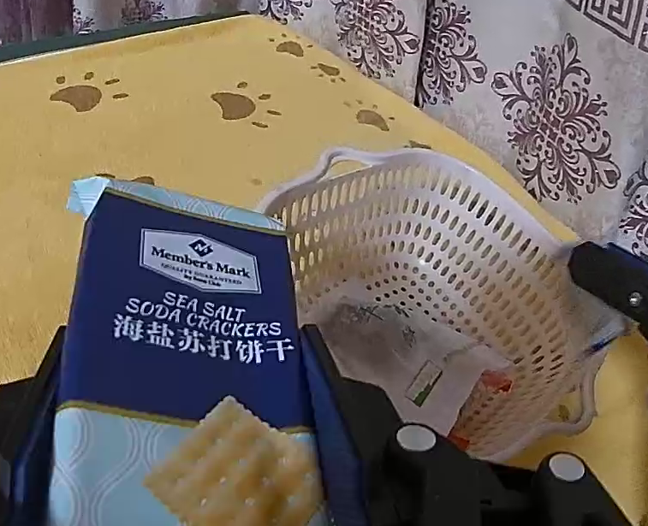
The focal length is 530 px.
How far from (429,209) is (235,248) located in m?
0.222

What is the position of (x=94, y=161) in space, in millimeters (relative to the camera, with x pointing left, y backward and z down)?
(159, -338, -71)

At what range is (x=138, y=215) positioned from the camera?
0.115 metres

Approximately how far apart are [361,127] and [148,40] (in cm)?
22.6

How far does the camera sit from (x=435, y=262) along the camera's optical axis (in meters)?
0.332

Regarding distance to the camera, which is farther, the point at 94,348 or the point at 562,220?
the point at 562,220

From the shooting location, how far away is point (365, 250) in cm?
31.8

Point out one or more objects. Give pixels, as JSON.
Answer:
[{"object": "white mesh basket", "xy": [433, 238]}]

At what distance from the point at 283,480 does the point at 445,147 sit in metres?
0.411

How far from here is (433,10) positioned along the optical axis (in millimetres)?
445

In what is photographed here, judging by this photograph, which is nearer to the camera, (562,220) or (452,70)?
(562,220)

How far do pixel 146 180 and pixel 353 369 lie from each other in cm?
19.7

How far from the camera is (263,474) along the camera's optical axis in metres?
0.087

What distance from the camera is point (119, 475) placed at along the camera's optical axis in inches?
2.98

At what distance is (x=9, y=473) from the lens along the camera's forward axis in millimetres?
64

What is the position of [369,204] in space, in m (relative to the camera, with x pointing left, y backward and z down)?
(-0.027, -0.303, -0.033)

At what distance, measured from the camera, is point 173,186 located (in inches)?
13.38

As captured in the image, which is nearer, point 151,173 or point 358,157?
point 358,157
